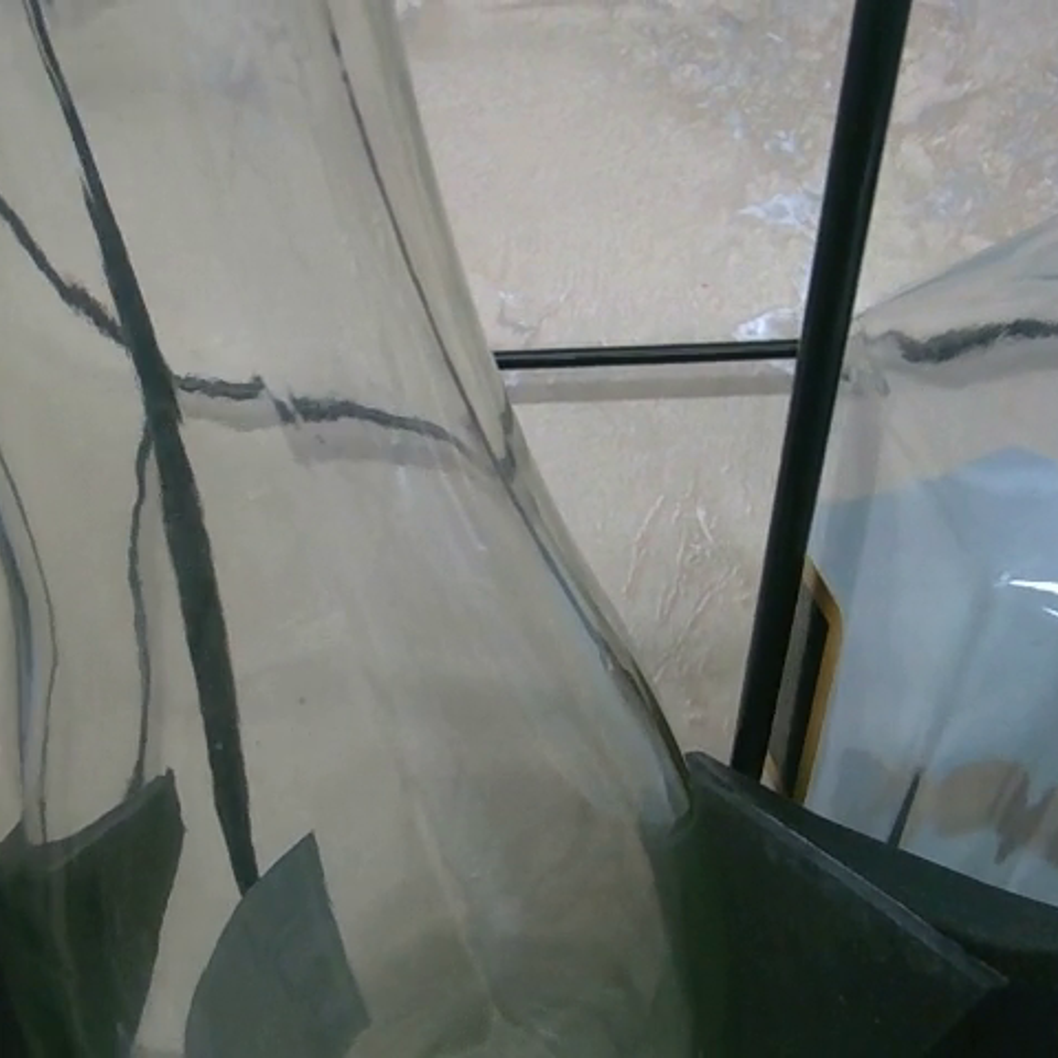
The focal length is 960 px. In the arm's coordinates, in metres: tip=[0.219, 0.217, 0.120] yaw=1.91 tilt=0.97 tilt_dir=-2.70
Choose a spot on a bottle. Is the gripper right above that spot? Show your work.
Bottle: at (331, 660)
Where the gripper would land: (460, 770)
Error right in the picture ≈ -0.035 m
Error up in the picture ≈ 0.030 m
Picture right, in the arm's axes = (cos(yaw), sin(yaw)) = (cos(1.91), sin(1.91)) = (-0.333, 0.943)
Picture up, in the arm's axes = (-sin(yaw), cos(yaw)) = (-0.943, -0.333)
Move = error right · picture right + error up · picture up = -0.035 · (-0.333, 0.943) + 0.030 · (-0.943, -0.333) = (-0.017, -0.043) m
Goal = tip + move = (0.219, 0.217) + (-0.017, -0.043) = (0.202, 0.174) m
Distance to move = √((-0.017)² + (-0.043)²) = 0.046 m
Lined up (within 0.02 m)? 0.046 ≥ 0.02, so no
